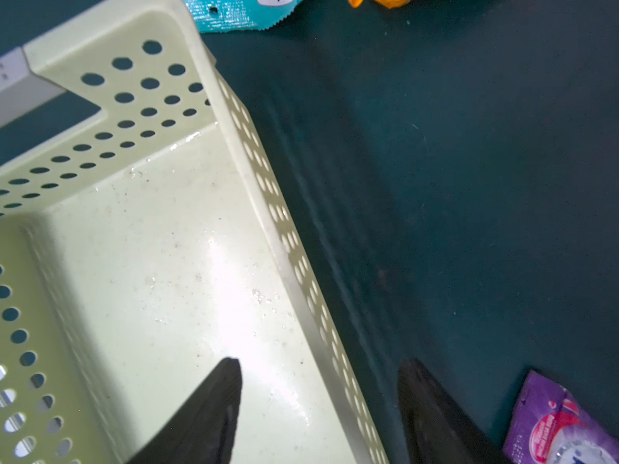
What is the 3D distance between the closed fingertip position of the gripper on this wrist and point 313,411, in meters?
0.109

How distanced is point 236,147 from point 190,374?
0.169m

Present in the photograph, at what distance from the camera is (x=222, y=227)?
7.28 inches

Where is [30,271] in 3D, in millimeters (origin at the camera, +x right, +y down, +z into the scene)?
(-203, 26, 193)

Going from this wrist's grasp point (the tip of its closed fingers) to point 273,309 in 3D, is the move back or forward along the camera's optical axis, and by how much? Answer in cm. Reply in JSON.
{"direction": "forward", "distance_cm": 8.7}

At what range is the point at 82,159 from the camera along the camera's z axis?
0.527 feet

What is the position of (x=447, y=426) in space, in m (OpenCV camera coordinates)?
(0.033, 0.044, 0.064)

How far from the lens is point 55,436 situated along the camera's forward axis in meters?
0.177

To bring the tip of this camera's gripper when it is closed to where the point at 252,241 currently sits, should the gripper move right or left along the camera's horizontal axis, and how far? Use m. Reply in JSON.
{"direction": "left", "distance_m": 0.042}

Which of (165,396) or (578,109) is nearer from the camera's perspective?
(578,109)

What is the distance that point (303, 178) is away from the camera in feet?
0.585

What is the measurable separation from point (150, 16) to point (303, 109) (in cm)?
9.7

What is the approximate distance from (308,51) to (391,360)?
8.01 inches

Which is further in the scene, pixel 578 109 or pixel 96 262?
pixel 96 262

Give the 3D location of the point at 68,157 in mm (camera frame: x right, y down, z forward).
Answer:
(-143, -41, 155)

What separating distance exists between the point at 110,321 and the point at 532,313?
293mm

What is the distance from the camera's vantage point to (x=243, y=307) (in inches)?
7.30

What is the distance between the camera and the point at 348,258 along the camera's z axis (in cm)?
17.7

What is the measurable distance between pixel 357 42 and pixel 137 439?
30.8 centimetres

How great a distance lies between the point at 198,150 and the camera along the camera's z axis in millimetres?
184

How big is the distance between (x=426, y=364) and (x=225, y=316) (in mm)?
141

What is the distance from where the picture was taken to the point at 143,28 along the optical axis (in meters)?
0.100

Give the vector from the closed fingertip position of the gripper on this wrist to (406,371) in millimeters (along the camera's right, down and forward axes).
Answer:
(31, -4, -6)

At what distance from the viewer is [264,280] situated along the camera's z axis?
0.600ft

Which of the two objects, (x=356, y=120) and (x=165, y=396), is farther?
(x=165, y=396)
